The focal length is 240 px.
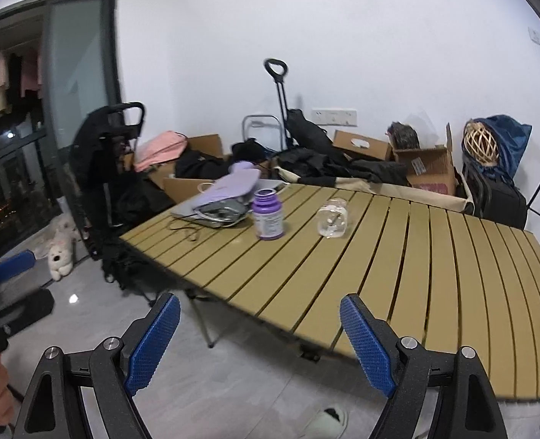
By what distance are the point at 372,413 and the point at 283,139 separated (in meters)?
1.374

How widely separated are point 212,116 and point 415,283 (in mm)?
1601

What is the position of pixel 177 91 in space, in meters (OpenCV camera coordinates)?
(-0.726, -1.038, 1.586)

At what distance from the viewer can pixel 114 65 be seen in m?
1.243

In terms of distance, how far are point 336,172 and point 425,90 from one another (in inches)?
25.50

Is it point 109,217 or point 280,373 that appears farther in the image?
point 109,217

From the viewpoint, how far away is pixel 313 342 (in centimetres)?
26.7

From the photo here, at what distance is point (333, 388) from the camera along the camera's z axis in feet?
1.869

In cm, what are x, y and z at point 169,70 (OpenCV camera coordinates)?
(-81.2, -124.2, 152.6)

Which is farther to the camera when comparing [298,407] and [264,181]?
[264,181]

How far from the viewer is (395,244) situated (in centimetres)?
43.0

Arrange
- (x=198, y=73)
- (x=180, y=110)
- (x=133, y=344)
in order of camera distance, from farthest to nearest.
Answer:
(x=180, y=110)
(x=198, y=73)
(x=133, y=344)

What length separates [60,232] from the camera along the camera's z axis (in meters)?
1.540

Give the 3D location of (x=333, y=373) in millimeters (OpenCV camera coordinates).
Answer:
(213, 491, 620)

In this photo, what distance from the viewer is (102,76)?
1.230 metres

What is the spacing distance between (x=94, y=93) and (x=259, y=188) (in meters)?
1.649

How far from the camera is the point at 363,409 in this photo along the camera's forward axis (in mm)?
480

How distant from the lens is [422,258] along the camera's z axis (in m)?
0.377

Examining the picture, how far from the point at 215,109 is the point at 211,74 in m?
0.266

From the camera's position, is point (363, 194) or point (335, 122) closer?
point (363, 194)

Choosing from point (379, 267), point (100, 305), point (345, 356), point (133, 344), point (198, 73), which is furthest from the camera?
point (198, 73)

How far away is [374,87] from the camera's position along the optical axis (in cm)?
93.3

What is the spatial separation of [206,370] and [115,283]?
2.753 feet
